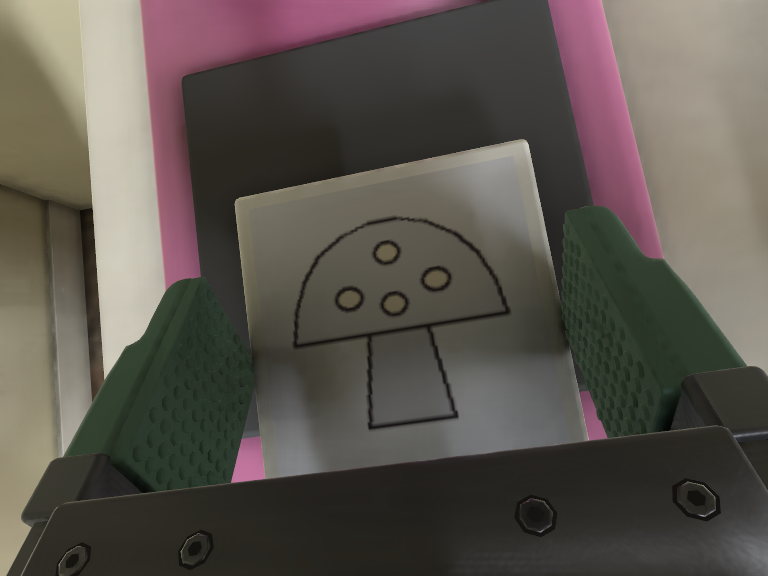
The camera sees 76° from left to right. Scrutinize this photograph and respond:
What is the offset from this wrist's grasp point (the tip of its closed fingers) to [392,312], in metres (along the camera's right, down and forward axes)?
(0.001, 0.004, 0.007)

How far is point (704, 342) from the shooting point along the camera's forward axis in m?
0.078

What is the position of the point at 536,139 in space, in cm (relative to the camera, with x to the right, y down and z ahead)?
(5.5, -5.4, 17.6)

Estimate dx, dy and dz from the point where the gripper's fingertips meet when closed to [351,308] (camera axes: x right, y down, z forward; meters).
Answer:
(-0.011, 0.003, 0.009)

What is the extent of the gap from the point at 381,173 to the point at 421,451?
0.080 m

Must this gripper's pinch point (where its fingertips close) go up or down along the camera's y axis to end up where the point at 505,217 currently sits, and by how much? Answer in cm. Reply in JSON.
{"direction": "up", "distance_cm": 2.3}

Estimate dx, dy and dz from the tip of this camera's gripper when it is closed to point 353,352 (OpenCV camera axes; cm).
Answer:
(-1.1, 1.5, 0.7)

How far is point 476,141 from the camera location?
0.180 metres

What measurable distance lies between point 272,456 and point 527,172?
0.108 meters

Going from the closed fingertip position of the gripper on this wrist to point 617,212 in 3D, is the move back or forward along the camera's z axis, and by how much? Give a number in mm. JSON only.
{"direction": "forward", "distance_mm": 47}

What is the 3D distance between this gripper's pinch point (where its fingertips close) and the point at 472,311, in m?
0.023

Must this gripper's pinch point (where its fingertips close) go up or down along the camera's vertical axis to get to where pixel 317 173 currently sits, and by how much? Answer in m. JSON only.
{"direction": "up", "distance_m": 0.047}

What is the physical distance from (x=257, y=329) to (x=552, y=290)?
3.34 inches

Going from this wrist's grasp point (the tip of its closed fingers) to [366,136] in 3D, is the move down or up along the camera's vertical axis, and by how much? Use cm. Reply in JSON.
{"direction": "up", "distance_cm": 6.1}

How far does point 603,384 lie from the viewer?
4.04 inches

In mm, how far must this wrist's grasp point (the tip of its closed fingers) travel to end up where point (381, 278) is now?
11

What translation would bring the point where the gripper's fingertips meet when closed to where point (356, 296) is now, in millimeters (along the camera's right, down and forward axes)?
(-10, -1, 9)

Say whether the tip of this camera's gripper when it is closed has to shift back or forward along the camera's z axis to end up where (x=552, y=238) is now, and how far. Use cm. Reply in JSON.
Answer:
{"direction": "forward", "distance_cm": 4.0}

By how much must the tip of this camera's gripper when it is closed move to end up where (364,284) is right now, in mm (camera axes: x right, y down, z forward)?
(-7, -4, 9)

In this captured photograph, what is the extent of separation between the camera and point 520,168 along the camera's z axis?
5.41 inches
